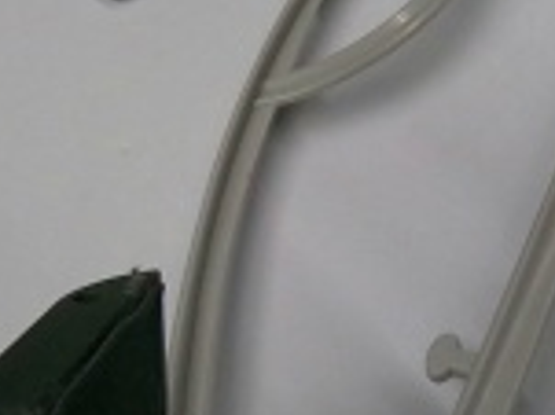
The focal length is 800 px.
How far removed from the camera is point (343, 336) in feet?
0.605

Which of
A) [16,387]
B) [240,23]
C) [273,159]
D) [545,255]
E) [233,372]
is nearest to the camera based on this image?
[16,387]

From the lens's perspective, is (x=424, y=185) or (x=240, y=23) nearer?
(x=424, y=185)

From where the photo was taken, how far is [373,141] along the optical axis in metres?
0.215

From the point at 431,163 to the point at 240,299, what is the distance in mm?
61

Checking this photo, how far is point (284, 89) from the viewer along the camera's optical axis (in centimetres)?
22.0

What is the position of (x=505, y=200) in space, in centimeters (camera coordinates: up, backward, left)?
(0.2, -19.6, -5.7)

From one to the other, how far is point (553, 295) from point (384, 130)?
7.4cm

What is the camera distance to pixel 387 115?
219 millimetres

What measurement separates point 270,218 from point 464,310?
0.056 metres

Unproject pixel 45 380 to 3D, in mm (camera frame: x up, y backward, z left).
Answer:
(-16, -74, 21)

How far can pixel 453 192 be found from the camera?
20.1cm

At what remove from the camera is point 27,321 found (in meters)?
0.206

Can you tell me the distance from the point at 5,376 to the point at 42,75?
0.635 ft

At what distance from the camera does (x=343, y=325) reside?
7.32 inches

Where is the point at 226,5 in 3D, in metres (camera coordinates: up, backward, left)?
(0.063, -0.258, 0.015)

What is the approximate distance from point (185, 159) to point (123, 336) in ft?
0.466

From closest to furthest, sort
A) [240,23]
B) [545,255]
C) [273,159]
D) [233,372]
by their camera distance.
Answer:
[545,255] < [233,372] < [273,159] < [240,23]

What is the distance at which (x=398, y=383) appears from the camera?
0.175m

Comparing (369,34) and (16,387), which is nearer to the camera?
(16,387)

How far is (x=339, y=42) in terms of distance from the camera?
237 mm

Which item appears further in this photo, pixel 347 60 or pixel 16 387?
pixel 347 60

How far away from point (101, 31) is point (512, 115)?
132 mm
